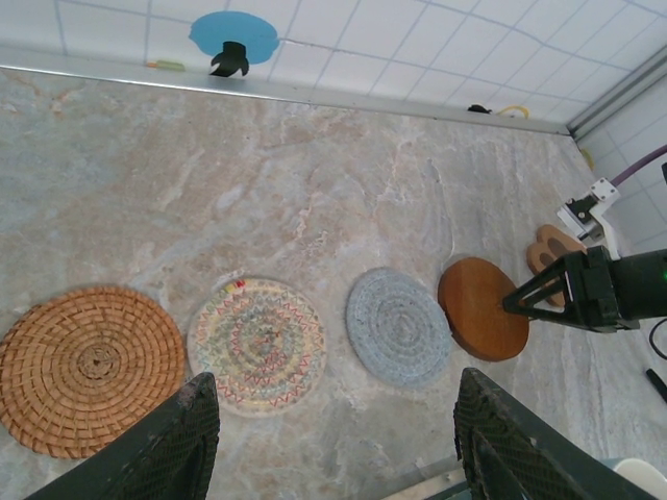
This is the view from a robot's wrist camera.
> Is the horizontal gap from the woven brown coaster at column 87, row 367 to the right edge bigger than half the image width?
yes
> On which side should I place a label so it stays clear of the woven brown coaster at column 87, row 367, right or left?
right
